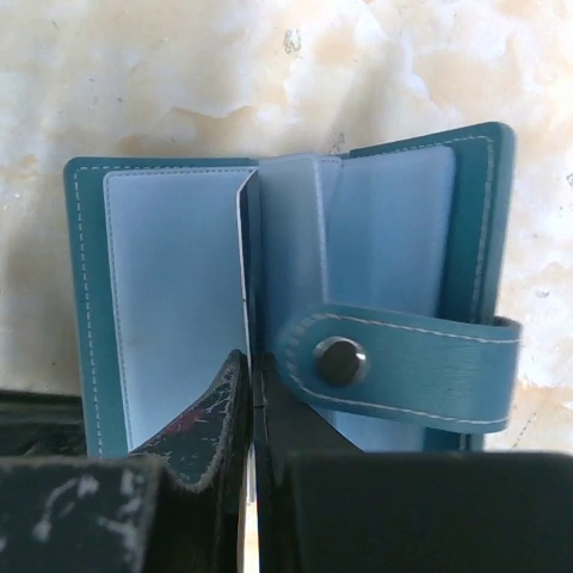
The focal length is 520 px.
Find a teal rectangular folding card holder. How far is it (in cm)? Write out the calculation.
Pixel: (308, 257)
Endpoints: (77, 318), (497, 284)
Span in pixels = √((497 − 77)² + (318 − 284)²) = 421 px
Real span ≈ 12.5 cm
Distance from the camera = focal length × real span ÷ span in pixels = 520 × 12.5 ÷ 421 = 15.4 cm
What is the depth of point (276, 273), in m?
0.157
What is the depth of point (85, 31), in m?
0.175
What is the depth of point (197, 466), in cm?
7.2
